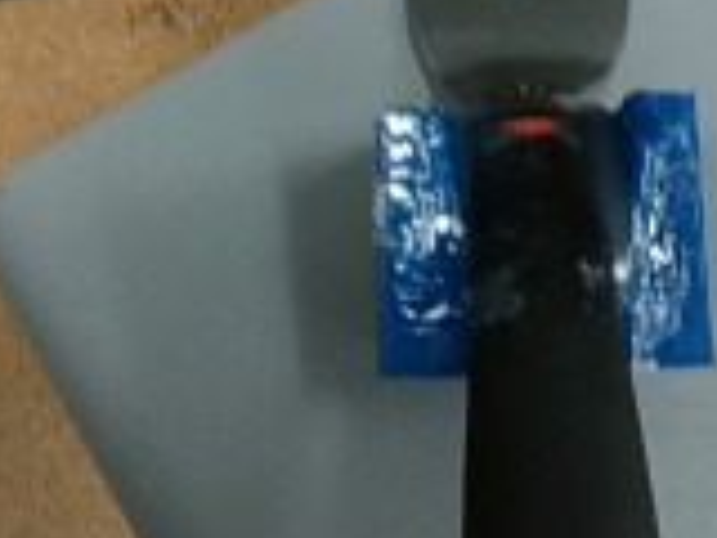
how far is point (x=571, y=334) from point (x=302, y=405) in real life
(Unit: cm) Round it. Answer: The distance is about 7cm.
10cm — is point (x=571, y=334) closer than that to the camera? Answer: no
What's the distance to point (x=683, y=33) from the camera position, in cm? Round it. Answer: It's 26cm away.
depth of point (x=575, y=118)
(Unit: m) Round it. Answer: Depth: 0.22m.
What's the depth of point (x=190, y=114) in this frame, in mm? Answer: 259mm or so.
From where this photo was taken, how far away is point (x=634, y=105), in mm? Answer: Around 203mm.
